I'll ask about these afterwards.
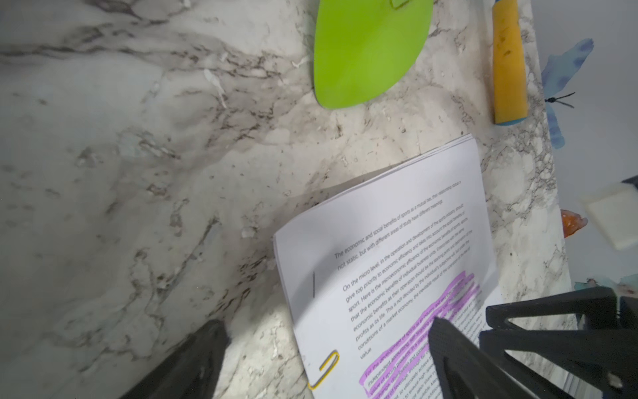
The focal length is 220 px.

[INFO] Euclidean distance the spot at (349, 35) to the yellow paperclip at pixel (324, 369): 16.9 cm.
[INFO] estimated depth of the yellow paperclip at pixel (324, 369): 12.5 cm.
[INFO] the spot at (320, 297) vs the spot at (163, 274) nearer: The spot at (163, 274).
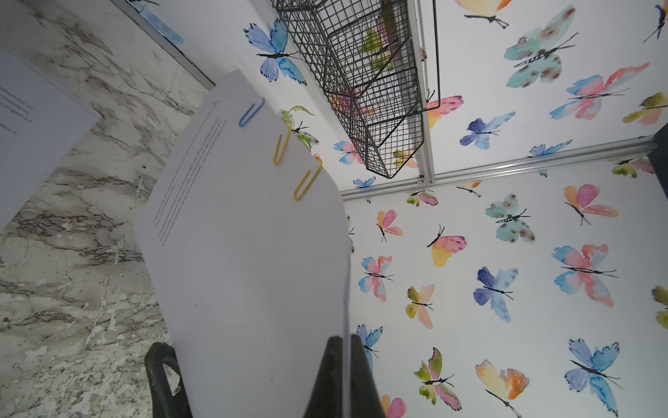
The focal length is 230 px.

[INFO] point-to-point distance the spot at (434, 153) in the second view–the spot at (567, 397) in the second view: 67.1 cm.
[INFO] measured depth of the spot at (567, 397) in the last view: 56.9 cm.
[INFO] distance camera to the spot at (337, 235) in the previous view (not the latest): 13.0 cm.
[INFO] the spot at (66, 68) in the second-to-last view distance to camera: 7.5 cm.
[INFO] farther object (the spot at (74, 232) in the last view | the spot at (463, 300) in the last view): The spot at (463, 300) in the last view.
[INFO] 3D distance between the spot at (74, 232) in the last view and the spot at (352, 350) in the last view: 37.9 cm.
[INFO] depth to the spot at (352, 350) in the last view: 8.2 cm.
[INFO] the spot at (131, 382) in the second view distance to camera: 31.7 cm.
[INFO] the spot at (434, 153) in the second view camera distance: 73.3 cm.
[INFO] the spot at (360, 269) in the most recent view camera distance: 87.3 cm.
